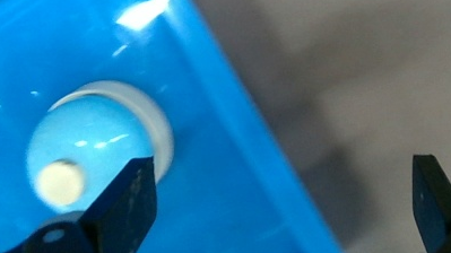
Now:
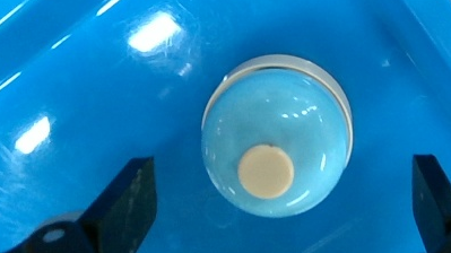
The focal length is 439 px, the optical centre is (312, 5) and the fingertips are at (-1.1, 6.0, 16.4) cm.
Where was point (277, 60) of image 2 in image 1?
[97, 87]
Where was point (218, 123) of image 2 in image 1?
[37, 140]
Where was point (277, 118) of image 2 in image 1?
[78, 139]
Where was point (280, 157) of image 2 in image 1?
[74, 171]
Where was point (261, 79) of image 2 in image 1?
[74, 106]
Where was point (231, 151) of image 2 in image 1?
[39, 164]
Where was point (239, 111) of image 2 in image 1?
[50, 133]
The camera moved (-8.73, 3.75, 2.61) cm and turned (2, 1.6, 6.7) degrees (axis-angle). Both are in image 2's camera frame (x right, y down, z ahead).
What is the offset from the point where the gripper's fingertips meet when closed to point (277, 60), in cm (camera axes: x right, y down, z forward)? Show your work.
Match in image 1: (97, 87)
Lens distortion: small
Corrected for the turn = (97, 87) rotated by (-2, -1.6, -6.7) degrees = (92, 130)
Parallax in x = 92 - 277 = -185 px
Pixels from centre = 92 - 312 = -220 px
Depth = (focal length * move right - pixels from centre * move ahead) / parallax = (439 * (-8.73) - (-220) * 2.61) / (-185) = (-3832.47 - (-574.2)) / (-185) = -3258.27 / (-185) = 17.6 cm
Right of the camera = (x - centre x) * depth / focal length = (277 - 312) * 17.6 / 439 = -1.4 cm
Down from the camera = (y - centre y) * depth / focal length = (60 - 5) * 17.6 / 439 = 2.2 cm
Offset = (right, down, depth) - fingertips = (-1.4, 2.2, 17.6) - (-1.1, 6.0, 16.4) = (-0.3, -3.8, 1.2) cm
Would the fingertips close on that exact spot? no
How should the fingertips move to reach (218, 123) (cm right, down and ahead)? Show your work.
Match in image 1: (37, 140)
Lens distortion: small
Corrected for the turn = (37, 140) rotated by (-2, -1.6, -6.7) degrees = (35, 193)
Parallax in x = 35 - 218 = -183 px
Pixels from centre = 35 - 312 = -277 px
Depth = (focal length * move right - pixels from centre * move ahead) / parallax = (439 * (-8.73) - (-277) * 2.61) / (-183) = (-3832.47 - (-722.97)) / (-183) = -3109.5 / (-183) = 17.0 cm
Right of the camera = (x - centre x) * depth / focal length = (218 - 312) * 17.0 / 439 = -3.6 cm
Down from the camera = (y - centre y) * depth / focal length = (123 - 5) * 17.0 / 439 = 4.6 cm
Offset = (right, down, depth) - fingertips = (-3.6, 4.6, 17.0) - (-1.1, 6.0, 16.4) = (-2.5, -1.4, 0.6) cm
Would the fingertips close on that exact spot? maybe
